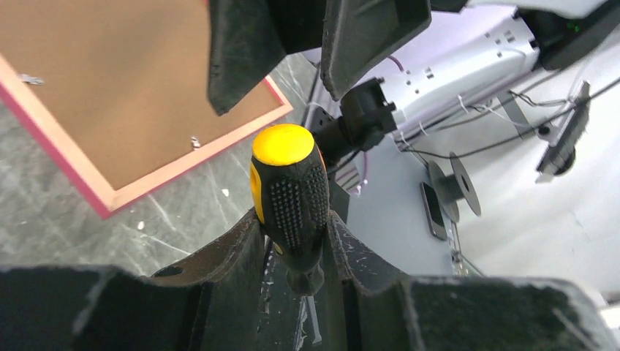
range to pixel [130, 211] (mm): 291
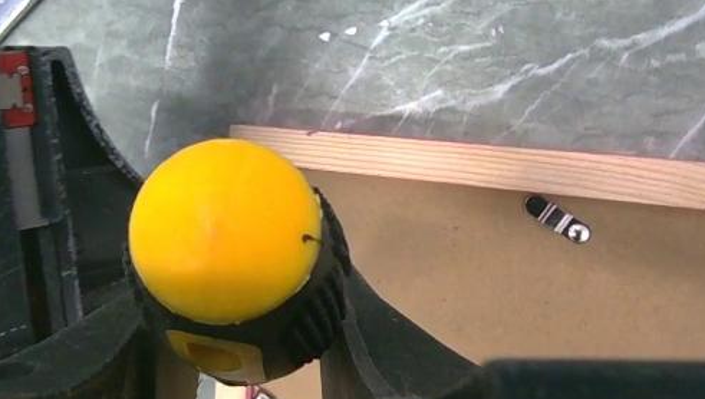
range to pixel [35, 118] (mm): 162
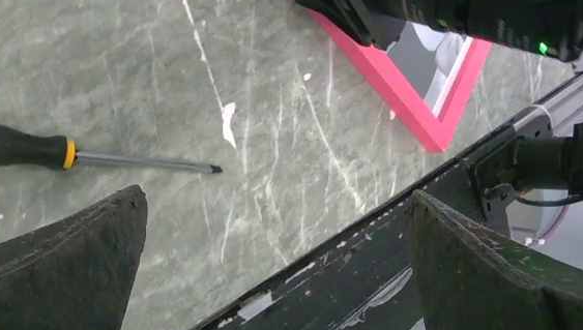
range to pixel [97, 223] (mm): 111
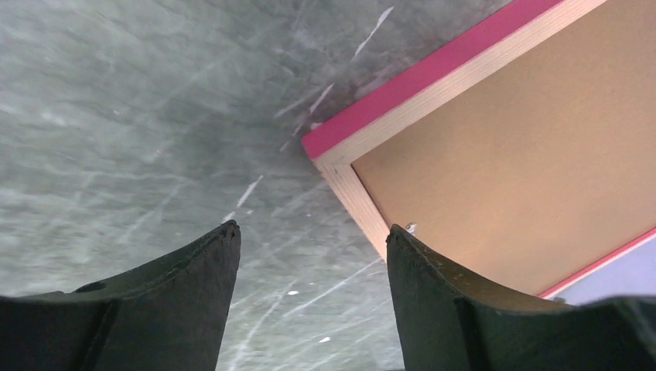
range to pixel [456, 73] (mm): 148
